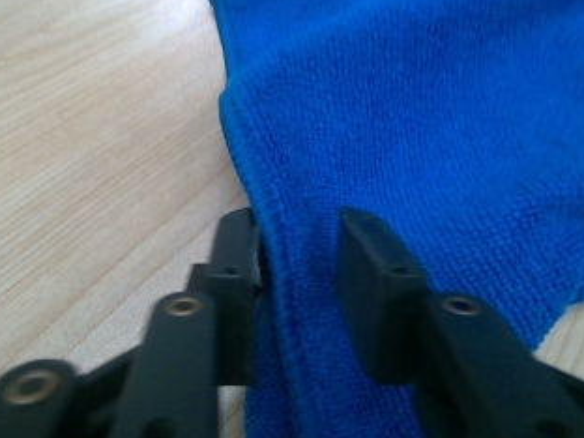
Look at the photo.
I'm trying to tell which is farther from the camera, the cloth at column 440, row 135 or point column 317, row 328. Return JSON. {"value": "cloth at column 440, row 135"}
Give me the depth of point column 212, row 120. Answer in inches. No need to be exact. Return JSON. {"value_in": 6}
Is point column 581, row 212 less than 1.9 in out from the lens? Return JSON. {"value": false}
Depth to point column 581, row 341, please. Answer in inches. No need to be exact. Return JSON. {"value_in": 4}
